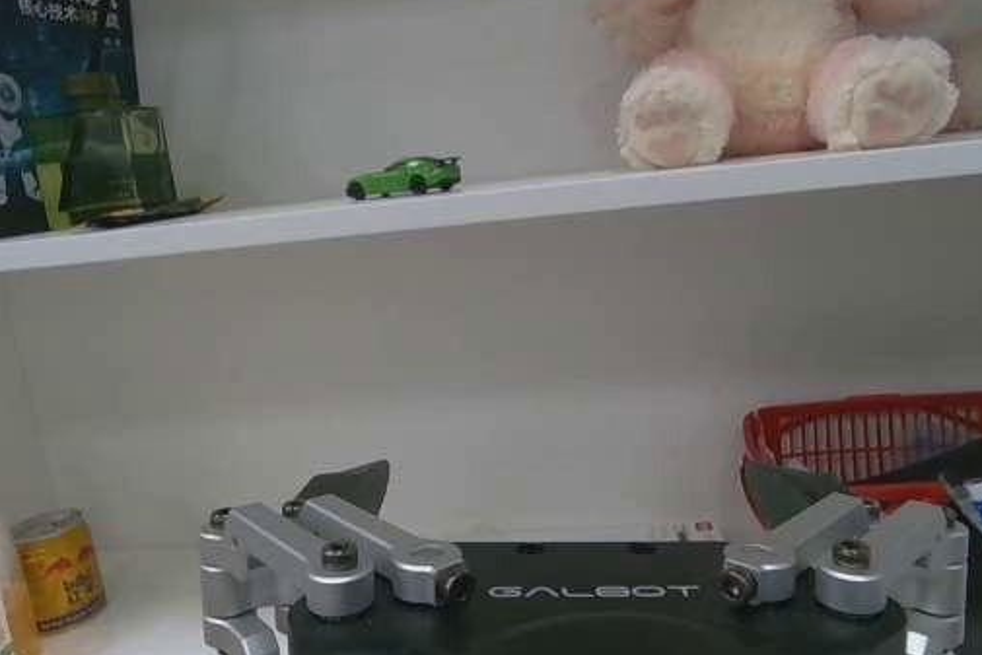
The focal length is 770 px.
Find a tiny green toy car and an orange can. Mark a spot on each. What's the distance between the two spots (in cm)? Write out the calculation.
Tiny green toy car: pixel (405, 177), depth: about 50.5 cm
Orange can: pixel (63, 566), depth: about 65.4 cm
Offset across the image: about 44.7 cm
Depth offset = 65.4 - 50.5 = 14.9 cm
Distance = sqrt(offset across the image^2 + depth offset^2) = sqrt(44.7^2 + 14.9^2) = 47.1 cm
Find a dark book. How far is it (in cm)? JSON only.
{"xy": [12, 45], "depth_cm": 58.1}
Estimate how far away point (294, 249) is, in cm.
72.3
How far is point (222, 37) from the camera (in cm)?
69.0
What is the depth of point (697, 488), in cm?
72.6
